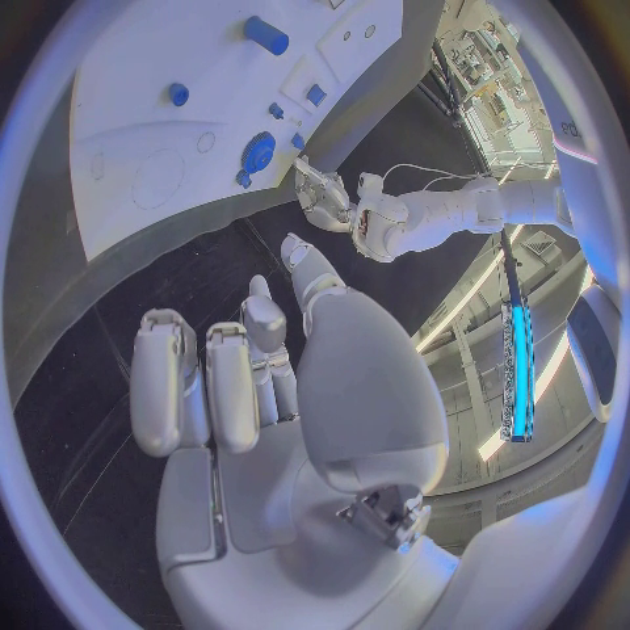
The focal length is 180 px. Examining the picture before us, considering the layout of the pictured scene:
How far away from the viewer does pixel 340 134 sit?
400mm

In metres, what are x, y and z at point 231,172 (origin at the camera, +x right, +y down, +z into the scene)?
(-0.119, -0.176, 0.225)

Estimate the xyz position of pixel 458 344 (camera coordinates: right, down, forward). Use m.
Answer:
(2.116, 0.339, 1.958)

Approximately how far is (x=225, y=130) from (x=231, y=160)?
0.177 ft

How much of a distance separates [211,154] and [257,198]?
21.4 centimetres

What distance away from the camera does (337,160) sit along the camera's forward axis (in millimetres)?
592

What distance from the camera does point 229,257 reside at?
827 mm

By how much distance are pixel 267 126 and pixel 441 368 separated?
2.932 m

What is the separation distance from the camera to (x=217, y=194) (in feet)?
0.780

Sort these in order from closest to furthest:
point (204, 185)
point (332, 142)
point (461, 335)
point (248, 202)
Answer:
point (204, 185)
point (248, 202)
point (332, 142)
point (461, 335)

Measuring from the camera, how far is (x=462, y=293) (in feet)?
6.628

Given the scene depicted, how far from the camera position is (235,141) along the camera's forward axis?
179 millimetres

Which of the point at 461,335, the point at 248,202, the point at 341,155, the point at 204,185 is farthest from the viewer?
the point at 461,335

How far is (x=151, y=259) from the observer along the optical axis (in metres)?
0.199

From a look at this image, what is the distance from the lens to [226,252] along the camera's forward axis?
0.820 meters

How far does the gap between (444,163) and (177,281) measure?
137.2 centimetres

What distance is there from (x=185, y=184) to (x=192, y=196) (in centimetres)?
2.7

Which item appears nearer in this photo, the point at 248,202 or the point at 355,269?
the point at 248,202

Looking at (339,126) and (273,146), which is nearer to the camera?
(273,146)

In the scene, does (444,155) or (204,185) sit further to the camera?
(444,155)

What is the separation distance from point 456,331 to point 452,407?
3.053 ft

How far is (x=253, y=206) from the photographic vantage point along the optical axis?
0.386m

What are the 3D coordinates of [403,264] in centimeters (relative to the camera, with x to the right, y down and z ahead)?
(60.5, -25.7, 102.1)
